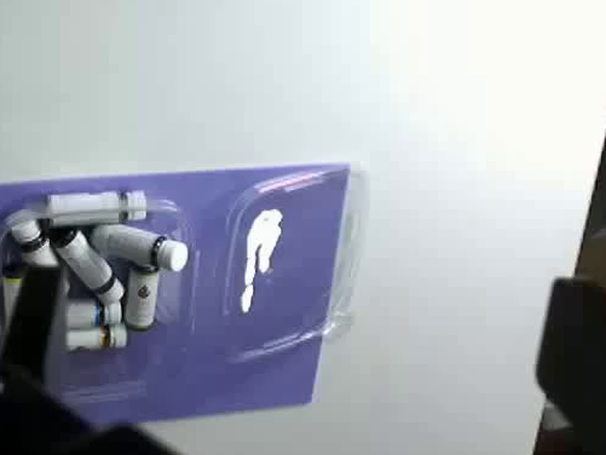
Pixel (19, 116) sits 61.1cm from the camera.
The depth of pixel (88, 36) is 59.9cm.
Of the mat @ (212, 381) and pixel (76, 38), the one with the larger depth is the mat @ (212, 381).
The distance from the camera to pixel (430, 356) exceeds that to pixel (393, 132) by 16.2cm.
Judging by eye, pixel (301, 375) is 84.7cm from the camera.
The segment joining the mat @ (212, 381) and pixel (19, 116) has a length of 32.0cm.
Measured from the camera, pixel (368, 318) is 84.2cm away.
